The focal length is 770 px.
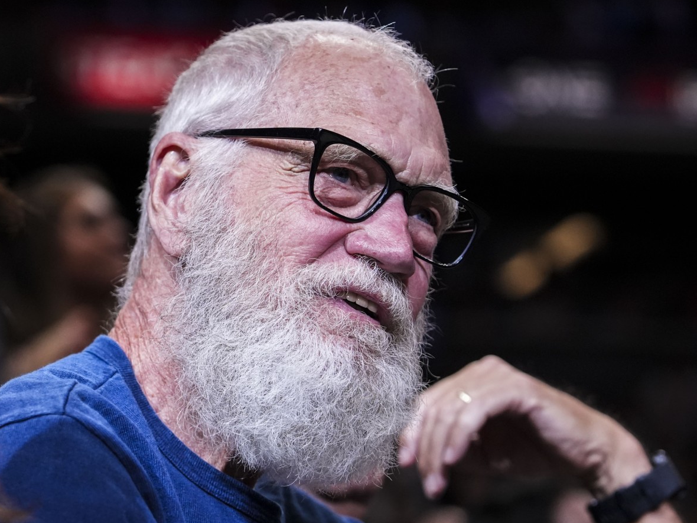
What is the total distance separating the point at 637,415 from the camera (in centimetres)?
748

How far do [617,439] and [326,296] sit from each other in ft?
3.21

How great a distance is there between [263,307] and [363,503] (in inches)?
33.0

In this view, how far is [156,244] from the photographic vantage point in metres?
1.53

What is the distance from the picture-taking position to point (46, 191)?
10.7 feet

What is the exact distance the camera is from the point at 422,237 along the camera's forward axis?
1.61 meters

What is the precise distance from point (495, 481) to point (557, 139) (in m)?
4.88

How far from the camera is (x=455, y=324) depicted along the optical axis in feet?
27.3

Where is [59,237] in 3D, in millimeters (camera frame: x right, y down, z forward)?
(-1184, -99, 3168)

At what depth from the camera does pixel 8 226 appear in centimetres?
211

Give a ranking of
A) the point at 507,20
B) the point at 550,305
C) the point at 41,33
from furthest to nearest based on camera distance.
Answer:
1. the point at 550,305
2. the point at 507,20
3. the point at 41,33

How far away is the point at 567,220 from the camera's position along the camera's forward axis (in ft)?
32.2

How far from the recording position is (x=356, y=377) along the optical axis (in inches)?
54.2

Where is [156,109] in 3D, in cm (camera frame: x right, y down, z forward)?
(-53, -42, 215)

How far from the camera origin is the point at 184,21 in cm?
662

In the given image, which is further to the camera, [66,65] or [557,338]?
[557,338]

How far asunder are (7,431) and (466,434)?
3.26ft

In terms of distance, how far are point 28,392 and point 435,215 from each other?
0.90 meters

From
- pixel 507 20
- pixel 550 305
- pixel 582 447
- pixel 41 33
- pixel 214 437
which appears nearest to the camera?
pixel 214 437

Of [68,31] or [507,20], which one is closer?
[68,31]

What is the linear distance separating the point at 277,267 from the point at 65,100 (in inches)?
230

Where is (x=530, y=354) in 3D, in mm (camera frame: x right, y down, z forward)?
(1888, 970, 8049)
